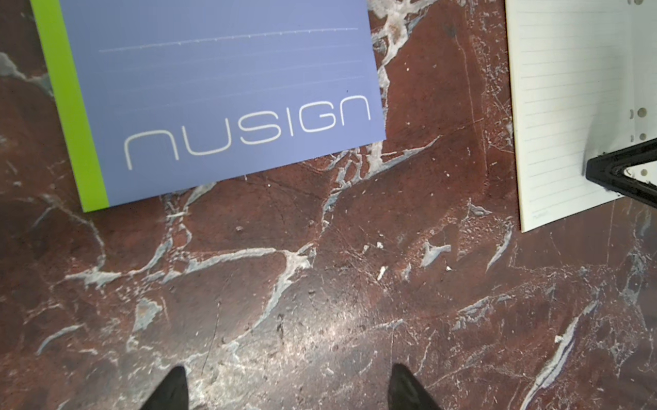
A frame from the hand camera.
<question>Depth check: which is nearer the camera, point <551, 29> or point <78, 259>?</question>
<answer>Point <78, 259>.</answer>
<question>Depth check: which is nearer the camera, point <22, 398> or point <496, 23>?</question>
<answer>Point <22, 398>.</answer>
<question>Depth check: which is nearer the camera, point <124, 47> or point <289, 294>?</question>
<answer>Point <124, 47>.</answer>
